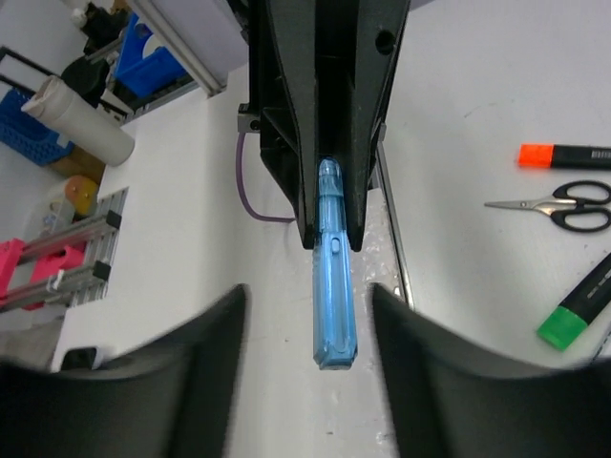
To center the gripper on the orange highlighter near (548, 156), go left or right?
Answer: right
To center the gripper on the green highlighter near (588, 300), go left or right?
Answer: right
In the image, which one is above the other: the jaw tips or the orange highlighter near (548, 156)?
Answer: the orange highlighter near (548, 156)
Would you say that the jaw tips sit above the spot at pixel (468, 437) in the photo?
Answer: yes
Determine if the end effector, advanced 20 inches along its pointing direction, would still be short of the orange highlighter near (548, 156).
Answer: no
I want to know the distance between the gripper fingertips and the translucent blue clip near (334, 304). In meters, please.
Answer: 0.031 meters
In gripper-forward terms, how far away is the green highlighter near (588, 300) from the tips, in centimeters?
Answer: 8.5 centimeters
